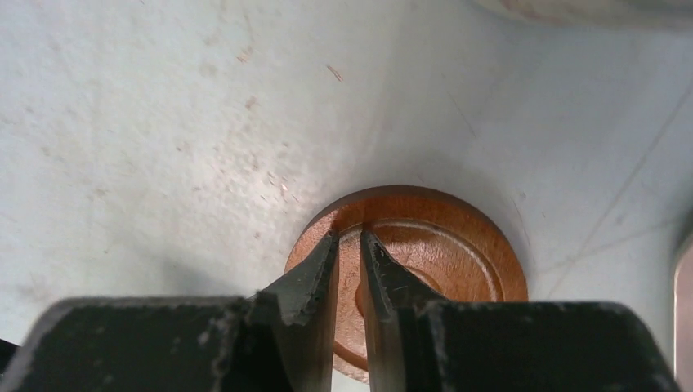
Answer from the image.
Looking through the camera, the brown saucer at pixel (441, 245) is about 150 mm away.
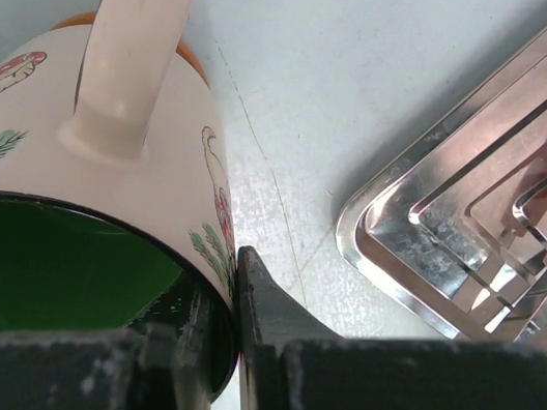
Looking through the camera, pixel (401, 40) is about 217 mm away.
